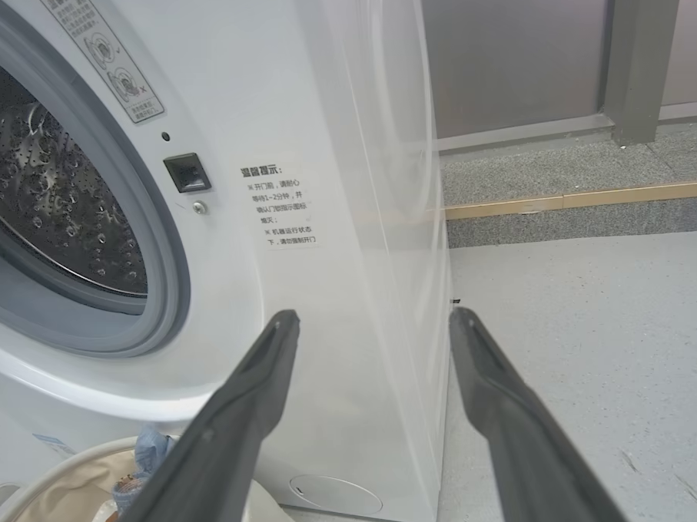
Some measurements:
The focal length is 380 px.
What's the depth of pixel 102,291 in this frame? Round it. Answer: 45 centimetres
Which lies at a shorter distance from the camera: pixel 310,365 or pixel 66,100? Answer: pixel 66,100
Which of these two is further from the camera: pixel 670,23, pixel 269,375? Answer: pixel 670,23
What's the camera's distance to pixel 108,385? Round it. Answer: 44 centimetres
